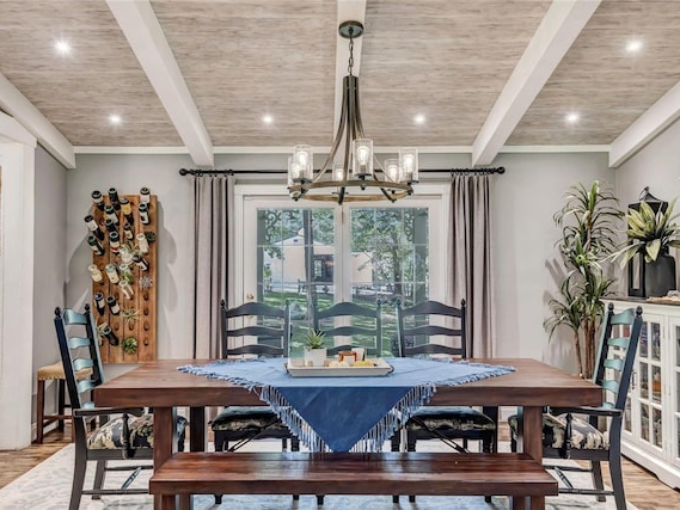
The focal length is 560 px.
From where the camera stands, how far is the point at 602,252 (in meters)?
4.82

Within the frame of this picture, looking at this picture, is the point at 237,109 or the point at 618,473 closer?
the point at 618,473

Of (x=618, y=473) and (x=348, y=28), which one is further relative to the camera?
(x=348, y=28)

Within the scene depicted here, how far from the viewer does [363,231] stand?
508 cm

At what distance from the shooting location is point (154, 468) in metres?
2.57

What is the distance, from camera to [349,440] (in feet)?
7.83

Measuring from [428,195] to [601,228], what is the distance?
4.72 ft

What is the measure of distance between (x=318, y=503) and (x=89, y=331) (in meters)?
1.58

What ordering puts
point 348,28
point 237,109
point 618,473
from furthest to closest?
point 237,109 → point 348,28 → point 618,473

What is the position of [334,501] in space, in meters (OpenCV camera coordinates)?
(-0.03, 1.38, 3.14)

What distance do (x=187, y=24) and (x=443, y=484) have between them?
9.49 ft

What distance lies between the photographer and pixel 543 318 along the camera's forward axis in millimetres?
4991

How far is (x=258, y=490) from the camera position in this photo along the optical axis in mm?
2217

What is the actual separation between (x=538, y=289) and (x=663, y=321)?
1542mm

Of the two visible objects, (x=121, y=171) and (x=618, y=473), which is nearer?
(x=618, y=473)

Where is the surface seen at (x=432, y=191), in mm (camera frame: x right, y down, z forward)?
(821, -566, 5031)

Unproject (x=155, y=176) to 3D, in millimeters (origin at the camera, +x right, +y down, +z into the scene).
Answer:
(-1656, -710, 5021)

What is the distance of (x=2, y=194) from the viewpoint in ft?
13.6

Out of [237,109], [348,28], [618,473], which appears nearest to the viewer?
[618,473]

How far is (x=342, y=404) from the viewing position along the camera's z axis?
2.40 meters

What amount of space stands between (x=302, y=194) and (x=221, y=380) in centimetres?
101

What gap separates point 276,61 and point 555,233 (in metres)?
2.87

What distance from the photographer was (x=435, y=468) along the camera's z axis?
2.35 meters
